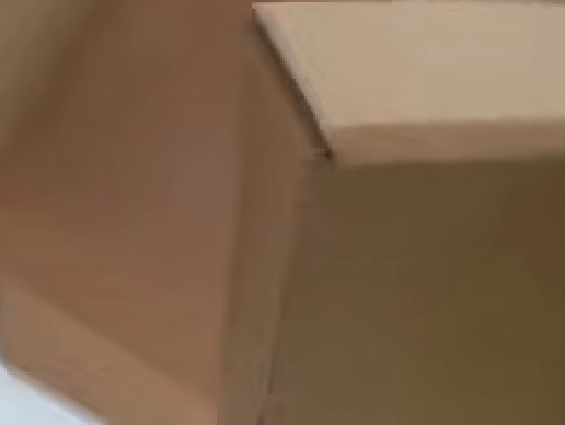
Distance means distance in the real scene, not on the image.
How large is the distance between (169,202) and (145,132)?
3.7 cm

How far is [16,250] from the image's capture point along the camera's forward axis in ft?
1.408

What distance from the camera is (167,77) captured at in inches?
15.17

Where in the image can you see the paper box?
[511,316]

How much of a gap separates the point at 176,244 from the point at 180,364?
6.7cm

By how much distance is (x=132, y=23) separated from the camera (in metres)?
0.375

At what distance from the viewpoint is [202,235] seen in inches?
16.51

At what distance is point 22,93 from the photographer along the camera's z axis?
19.2cm

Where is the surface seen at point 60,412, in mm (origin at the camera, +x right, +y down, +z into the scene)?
(-103, 93, 390)

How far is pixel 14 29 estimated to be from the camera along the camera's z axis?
0.181m

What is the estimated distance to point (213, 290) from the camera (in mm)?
433

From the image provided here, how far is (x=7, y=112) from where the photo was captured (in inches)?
7.59

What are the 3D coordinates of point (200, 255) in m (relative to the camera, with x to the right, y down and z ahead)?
(-0.041, 0.021, 0.424)
